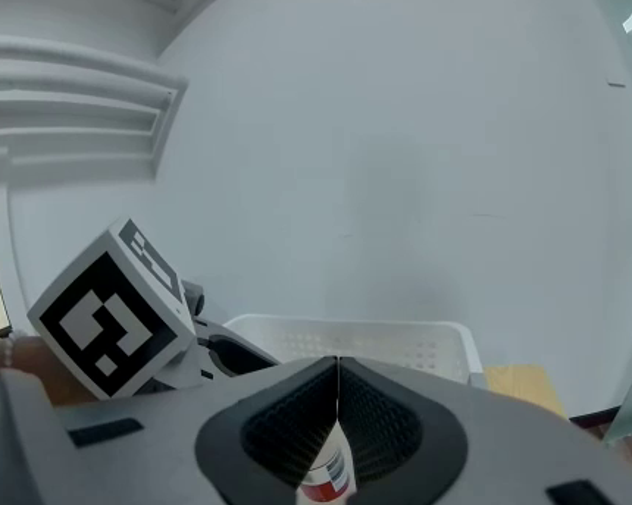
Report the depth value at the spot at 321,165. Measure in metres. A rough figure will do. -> 0.75 m
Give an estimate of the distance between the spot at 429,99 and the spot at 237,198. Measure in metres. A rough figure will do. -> 0.85 m
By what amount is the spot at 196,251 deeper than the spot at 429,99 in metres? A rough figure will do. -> 0.67 m
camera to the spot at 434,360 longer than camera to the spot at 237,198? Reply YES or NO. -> NO
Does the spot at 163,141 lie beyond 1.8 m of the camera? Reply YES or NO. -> NO
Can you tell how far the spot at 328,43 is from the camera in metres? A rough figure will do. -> 0.62 m
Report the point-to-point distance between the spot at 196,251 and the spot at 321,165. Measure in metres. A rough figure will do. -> 0.89 m
